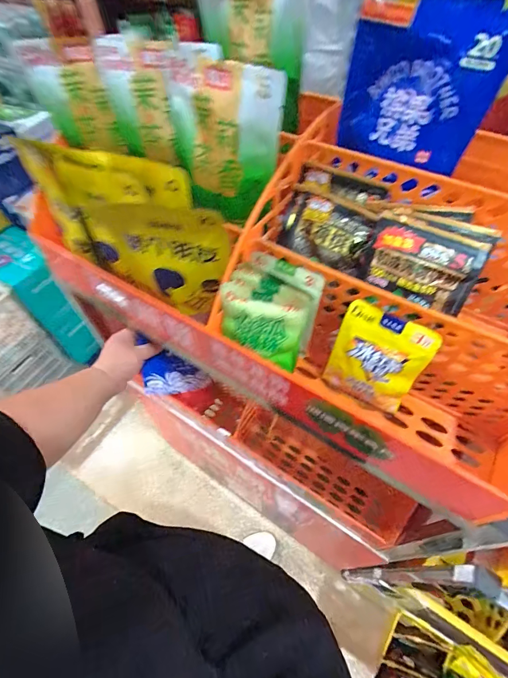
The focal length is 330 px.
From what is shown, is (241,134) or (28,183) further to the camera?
(28,183)

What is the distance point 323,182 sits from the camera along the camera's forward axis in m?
0.386

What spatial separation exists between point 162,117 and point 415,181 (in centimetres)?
30.2

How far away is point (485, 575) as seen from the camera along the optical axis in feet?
1.281

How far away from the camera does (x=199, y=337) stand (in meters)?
0.413

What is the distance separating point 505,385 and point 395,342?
10.9cm

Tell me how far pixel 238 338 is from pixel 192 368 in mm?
248

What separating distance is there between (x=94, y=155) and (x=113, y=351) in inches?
10.95

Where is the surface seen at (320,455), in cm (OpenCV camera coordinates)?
(14.8, 26.0, 74.4)

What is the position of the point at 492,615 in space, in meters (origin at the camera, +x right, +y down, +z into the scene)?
(0.462, 0.535, 0.647)

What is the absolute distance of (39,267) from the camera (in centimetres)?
114.3

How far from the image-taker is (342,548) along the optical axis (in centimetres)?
110.8

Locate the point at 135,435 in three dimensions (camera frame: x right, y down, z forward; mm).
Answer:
(-493, 400, 1392)

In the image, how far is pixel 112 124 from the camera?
1.399 feet

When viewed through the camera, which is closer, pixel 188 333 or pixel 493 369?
pixel 493 369

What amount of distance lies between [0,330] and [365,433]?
1388 mm

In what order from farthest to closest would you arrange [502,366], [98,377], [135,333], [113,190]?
[135,333]
[98,377]
[113,190]
[502,366]

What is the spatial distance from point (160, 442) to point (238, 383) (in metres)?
1.039

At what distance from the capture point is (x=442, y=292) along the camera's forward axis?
33.5cm

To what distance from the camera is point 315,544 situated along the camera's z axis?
115.0 cm

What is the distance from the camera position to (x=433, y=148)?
1.128ft

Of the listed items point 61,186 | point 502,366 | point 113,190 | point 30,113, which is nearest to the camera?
point 502,366

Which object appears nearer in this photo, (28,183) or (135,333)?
(135,333)
